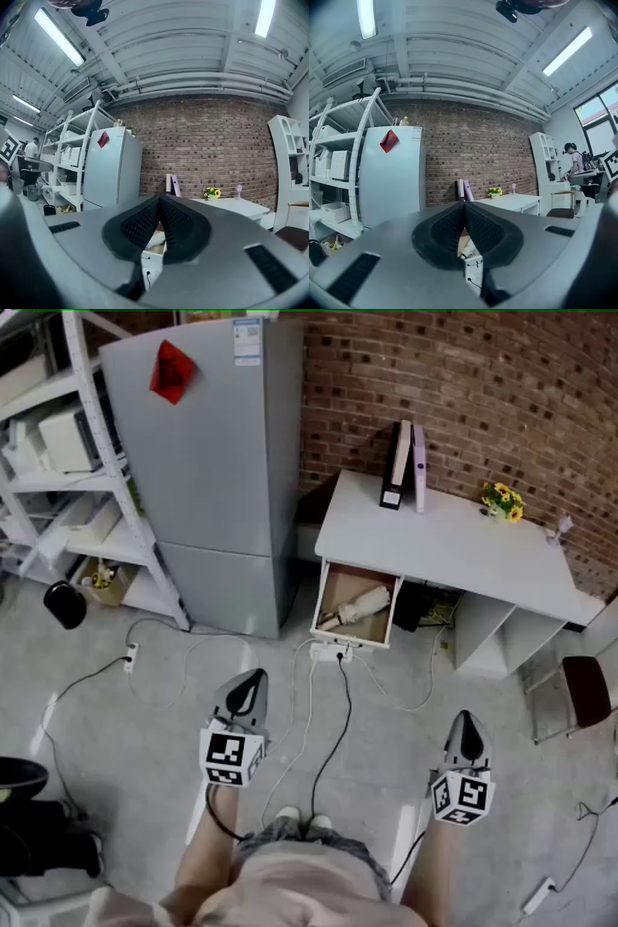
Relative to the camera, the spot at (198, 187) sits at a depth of 1.19 m.
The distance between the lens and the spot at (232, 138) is 1.20 m.
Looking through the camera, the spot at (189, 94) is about 1.65 m away.
